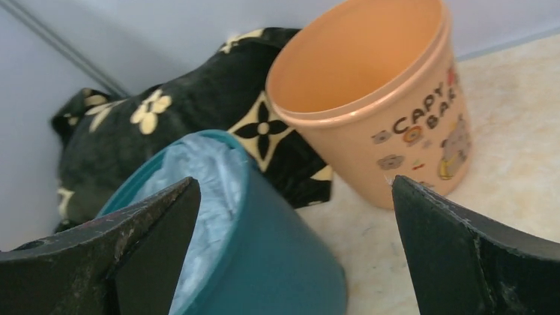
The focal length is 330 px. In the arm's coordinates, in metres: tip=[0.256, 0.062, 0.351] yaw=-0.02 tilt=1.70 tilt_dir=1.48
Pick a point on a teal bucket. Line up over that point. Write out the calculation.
Teal bucket: pixel (274, 275)
Going straight down, the gripper lands: below the image
Error right in the image ~ -0.112 m
Error up in the image ~ 0.043 m
Image right, in the arm's axes = (cos(yaw), sin(yaw)) = (cos(-0.02), sin(-0.02)) = (1.000, -0.020)
Image up, in the arm's axes = (-sin(yaw), cos(yaw)) = (0.020, 1.000)
Move = error right * image right + error up * image up = -0.112 * (1.000, -0.020) + 0.043 * (0.020, 1.000) = (-0.111, 0.045) m
New position = tip + move = (0.256, 0.062) + (-0.111, 0.045) = (0.145, 0.107) m
Length of the move = sqrt((-0.111)**2 + 0.045**2) = 0.120 m
Lined up to begin with (within 0.02 m)? 0.120 >= 0.02, so no
